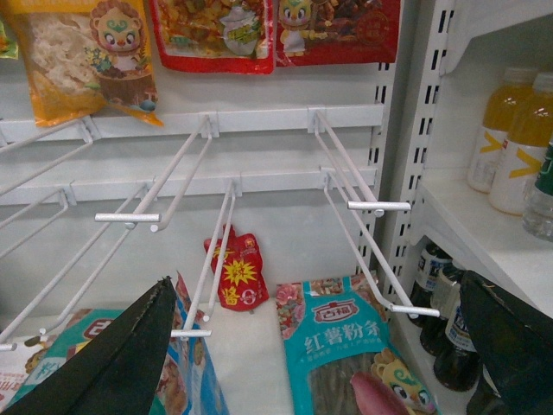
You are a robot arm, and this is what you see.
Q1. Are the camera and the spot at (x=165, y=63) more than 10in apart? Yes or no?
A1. yes

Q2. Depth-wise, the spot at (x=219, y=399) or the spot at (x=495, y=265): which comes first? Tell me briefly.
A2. The spot at (x=495, y=265), it seems.

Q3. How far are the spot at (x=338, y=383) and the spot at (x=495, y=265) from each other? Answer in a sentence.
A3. My estimate is 10.3in.

